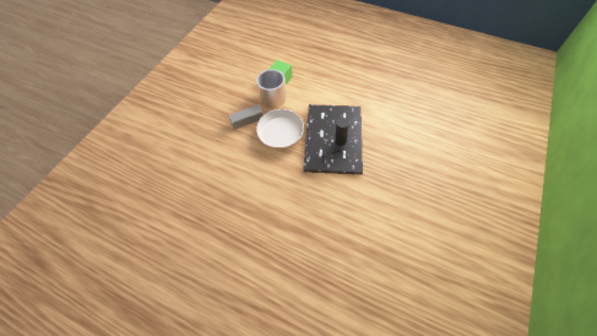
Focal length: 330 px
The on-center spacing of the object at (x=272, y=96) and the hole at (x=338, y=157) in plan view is 23.3 centimeters.
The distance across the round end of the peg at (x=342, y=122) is 2.6 centimeters.
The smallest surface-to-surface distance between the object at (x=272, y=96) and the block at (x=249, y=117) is 1.9 centimeters.
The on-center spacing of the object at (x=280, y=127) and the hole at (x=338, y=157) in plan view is 14.6 centimeters.
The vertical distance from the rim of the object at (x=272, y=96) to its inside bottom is 6.3 centimeters.
